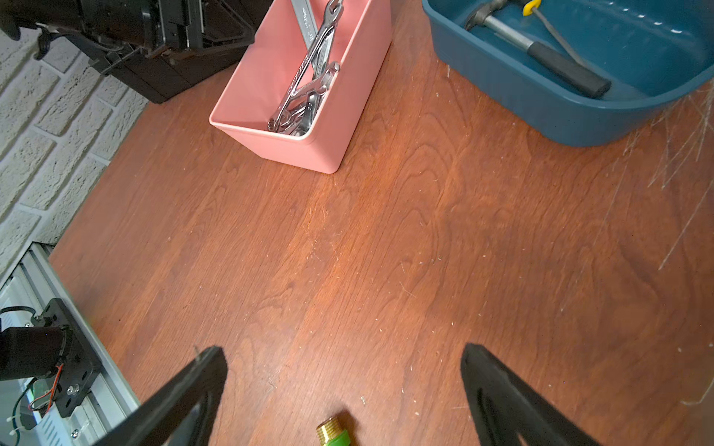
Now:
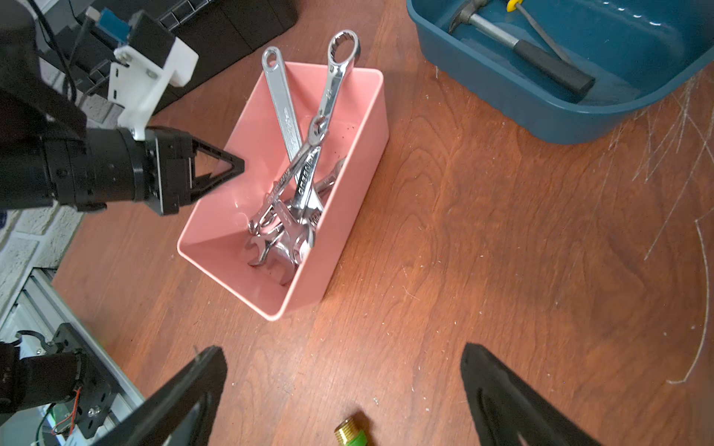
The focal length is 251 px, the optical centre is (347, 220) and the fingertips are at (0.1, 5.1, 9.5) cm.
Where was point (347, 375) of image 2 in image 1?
[335, 371]
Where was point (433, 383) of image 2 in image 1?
[424, 385]
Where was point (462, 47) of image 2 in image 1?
[475, 40]
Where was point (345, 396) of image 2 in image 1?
[331, 392]
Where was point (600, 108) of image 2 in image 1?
[618, 104]
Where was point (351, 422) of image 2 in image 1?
[335, 421]
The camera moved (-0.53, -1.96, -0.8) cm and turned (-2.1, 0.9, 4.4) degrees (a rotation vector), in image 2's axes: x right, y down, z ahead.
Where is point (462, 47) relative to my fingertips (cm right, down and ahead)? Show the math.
Same point in image 1: (475, 40)
Lens distortion: small
Corrected for the turn = (475, 40) rotated by (2.1, -0.9, -4.4) degrees = (459, 18)
Parallax in y = 18 − 47 = -29 px
Pixels from centre = 18 − 220 = -202 px
Depth = (focal length × move down − pixels from centre × move ahead) ÷ parallax = (251 × (-1.96) − (-202) × (-0.8)) ÷ (-29) = (-491.96 − 161.6) ÷ (-29) = -653.56 ÷ (-29) = 22.5 cm
Right of the camera ≈ 10.4 cm
Down from the camera ≈ -14.5 cm
From the fingertips = (right, down, depth) − fingertips = (10.4, -14.5, 22.5) − (0.1, 5.1, 9.5) = (10.3, -19.6, 13.0) cm
If I closed now, would that point be between the fingertips? no
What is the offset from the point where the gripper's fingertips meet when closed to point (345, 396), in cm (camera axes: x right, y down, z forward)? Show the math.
Same point in image 1: (331, 392)
Lens distortion: small, but non-square pixels can throw off triangulation
Depth ≈ 25.0 cm
Right of the camera ≈ -0.2 cm
Down from the camera ≈ 16.4 cm
From the fingertips = (right, down, depth) − fingertips = (-0.2, 16.4, 25.0) − (0.1, 5.1, 9.5) = (-0.3, 11.3, 15.5) cm
If I closed now, would that point be between the fingertips? no
